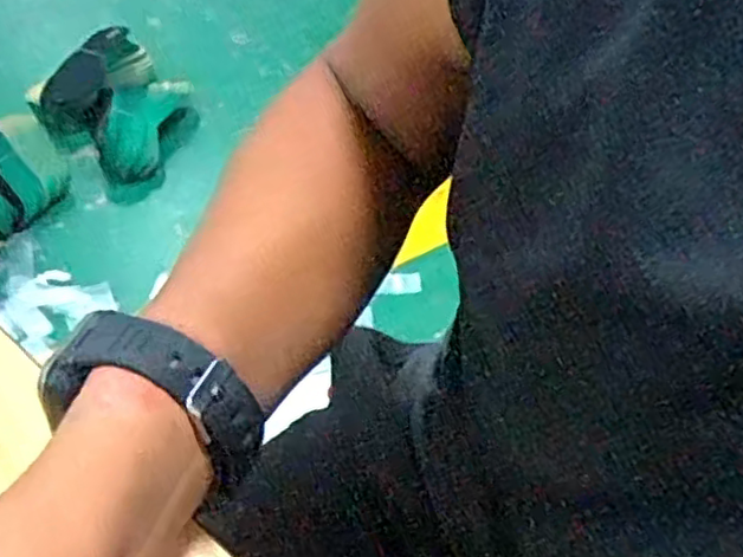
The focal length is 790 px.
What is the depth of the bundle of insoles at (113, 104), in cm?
157.6
